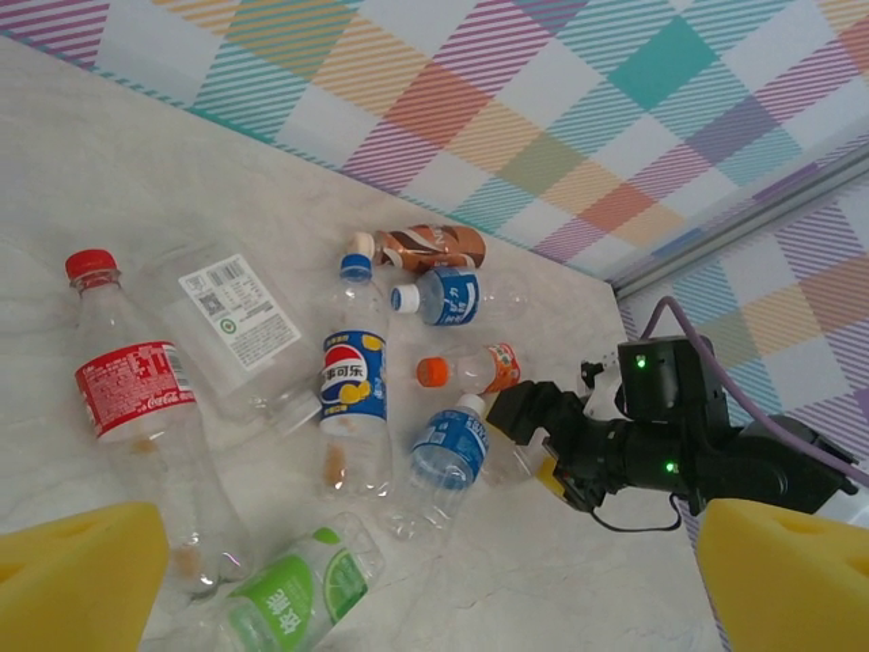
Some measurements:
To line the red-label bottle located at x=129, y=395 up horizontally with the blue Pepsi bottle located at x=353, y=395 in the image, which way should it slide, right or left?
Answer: right
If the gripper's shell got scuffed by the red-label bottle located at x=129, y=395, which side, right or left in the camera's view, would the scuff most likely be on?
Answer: left
